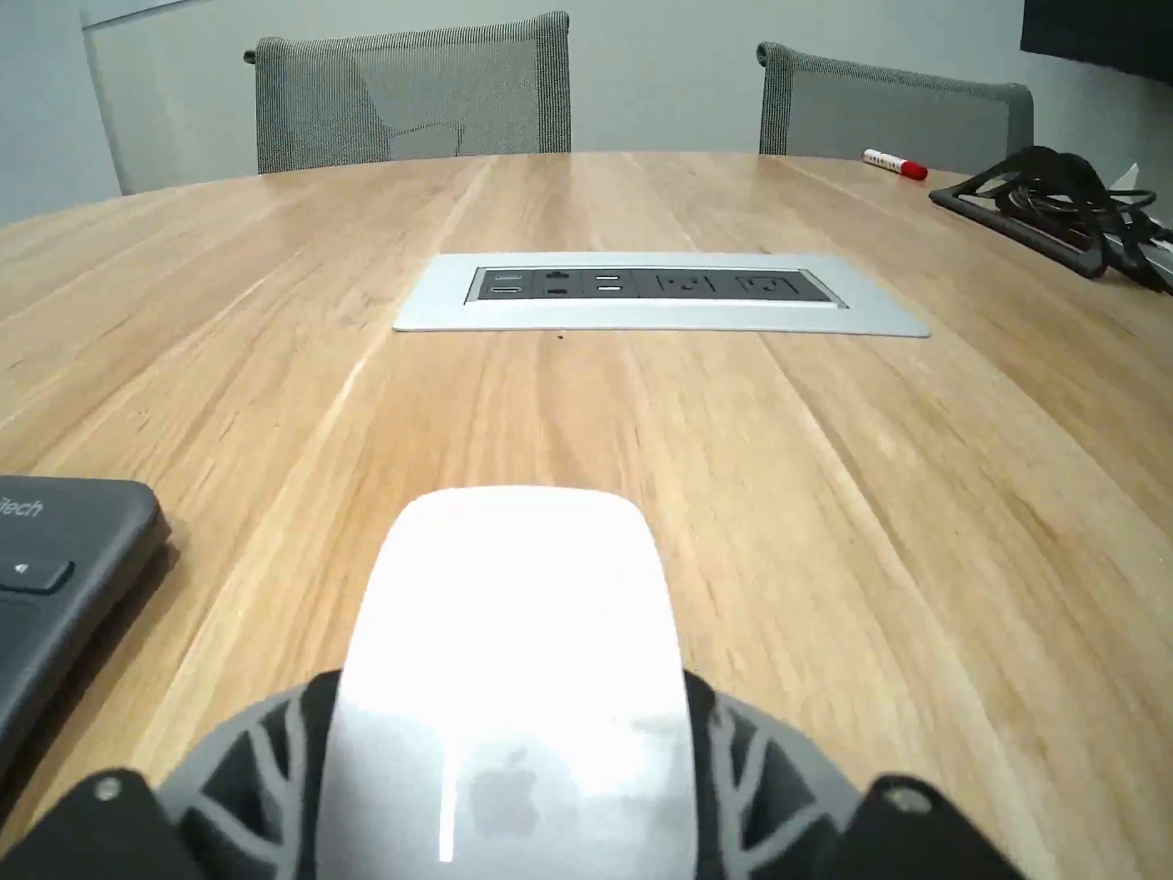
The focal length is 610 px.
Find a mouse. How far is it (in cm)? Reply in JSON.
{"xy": [506, 822], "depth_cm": 8.9}
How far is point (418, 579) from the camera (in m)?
0.124
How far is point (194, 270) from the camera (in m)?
0.387
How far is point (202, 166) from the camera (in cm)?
237.0
